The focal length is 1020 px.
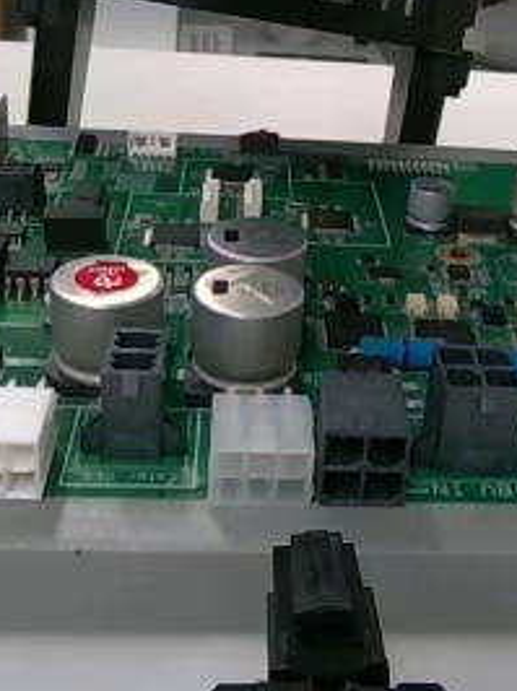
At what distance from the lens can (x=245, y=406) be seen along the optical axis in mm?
146

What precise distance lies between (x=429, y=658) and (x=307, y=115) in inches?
23.73

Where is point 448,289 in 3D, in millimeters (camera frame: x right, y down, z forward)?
(37, -11, 197)

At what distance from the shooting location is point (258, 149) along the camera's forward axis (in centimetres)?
25.7

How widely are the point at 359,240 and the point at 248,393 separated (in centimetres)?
6.6

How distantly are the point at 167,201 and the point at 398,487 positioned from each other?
11.1 centimetres

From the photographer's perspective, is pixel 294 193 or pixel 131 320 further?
pixel 294 193

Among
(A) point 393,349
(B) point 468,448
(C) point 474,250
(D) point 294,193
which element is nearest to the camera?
(B) point 468,448

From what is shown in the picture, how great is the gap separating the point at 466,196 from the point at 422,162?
0.070 feet

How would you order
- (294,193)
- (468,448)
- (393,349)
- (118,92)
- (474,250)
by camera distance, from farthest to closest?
(118,92)
(294,193)
(474,250)
(393,349)
(468,448)

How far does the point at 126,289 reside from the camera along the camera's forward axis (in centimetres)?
16.3

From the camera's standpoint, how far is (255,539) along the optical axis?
137mm

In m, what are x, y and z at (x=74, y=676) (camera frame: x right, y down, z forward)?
(-0.026, 0.047, 0.153)

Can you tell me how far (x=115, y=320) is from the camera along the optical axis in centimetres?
16.0

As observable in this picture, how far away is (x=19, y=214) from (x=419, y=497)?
0.382 feet

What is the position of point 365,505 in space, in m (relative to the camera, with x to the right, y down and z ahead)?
(0.015, 0.022, 0.142)

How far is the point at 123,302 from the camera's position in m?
0.160

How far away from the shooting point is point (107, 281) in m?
0.165

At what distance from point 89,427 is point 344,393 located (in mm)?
37

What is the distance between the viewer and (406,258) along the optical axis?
209mm

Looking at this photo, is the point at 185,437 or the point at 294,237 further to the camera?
the point at 294,237

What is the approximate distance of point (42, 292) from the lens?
7.55 inches

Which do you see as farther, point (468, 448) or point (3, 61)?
point (3, 61)
